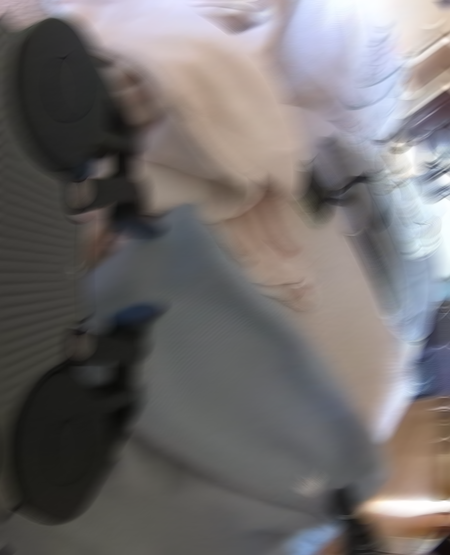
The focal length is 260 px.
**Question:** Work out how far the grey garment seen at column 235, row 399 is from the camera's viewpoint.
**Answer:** 6.4 in.

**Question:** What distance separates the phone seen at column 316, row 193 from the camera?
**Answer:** 13.7 in.

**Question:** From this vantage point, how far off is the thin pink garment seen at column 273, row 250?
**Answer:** 9.1 in.

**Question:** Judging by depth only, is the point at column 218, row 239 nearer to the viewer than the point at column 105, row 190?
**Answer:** No.

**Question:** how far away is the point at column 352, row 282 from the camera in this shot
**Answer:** 12.0 in.

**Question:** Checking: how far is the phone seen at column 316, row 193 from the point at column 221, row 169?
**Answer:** 9.0 in.

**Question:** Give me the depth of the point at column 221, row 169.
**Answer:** 6.8 in.

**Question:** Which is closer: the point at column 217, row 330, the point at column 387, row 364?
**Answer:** The point at column 217, row 330.

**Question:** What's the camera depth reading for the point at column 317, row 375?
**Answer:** 7.2 in.

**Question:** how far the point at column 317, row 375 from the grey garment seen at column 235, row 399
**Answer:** 2.8 in.

